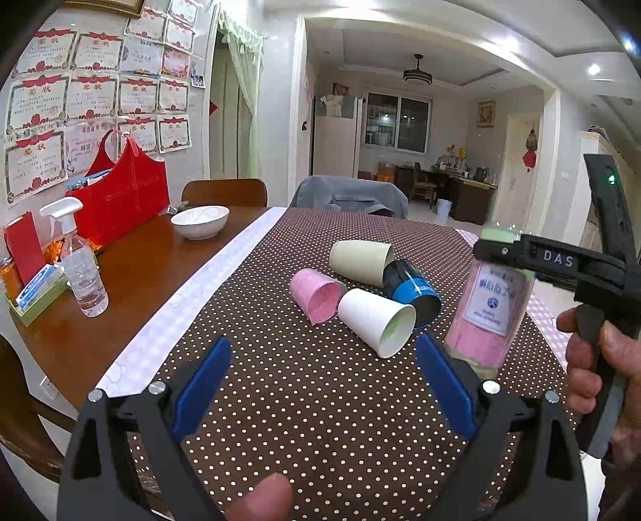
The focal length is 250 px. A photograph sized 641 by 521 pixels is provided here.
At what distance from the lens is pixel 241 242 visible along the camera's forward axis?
1.884 ft

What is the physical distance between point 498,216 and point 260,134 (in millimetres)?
3686

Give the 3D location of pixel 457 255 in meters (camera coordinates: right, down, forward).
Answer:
(0.358, -0.033, 0.586)

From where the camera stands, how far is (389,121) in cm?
421.3

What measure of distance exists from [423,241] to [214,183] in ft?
2.962

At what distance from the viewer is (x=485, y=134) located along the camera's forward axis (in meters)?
3.260

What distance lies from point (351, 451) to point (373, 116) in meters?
5.248

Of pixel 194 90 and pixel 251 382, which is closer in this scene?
pixel 251 382

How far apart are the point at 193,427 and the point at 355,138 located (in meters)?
3.984

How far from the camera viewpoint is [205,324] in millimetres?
325

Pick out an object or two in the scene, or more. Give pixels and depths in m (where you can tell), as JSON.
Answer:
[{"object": "spray bottle", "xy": [80, 269]}, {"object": "red bag", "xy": [124, 200], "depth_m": 0.595}, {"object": "white bowl", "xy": [200, 221]}]

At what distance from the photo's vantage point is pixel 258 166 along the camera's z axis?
221.5cm

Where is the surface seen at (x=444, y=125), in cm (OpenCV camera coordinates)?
(249.3, -292.3, 399.5)

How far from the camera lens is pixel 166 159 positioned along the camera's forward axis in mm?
997

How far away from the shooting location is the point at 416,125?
4152 millimetres

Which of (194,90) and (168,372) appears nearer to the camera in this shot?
(168,372)

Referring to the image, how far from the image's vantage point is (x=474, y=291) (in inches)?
7.41
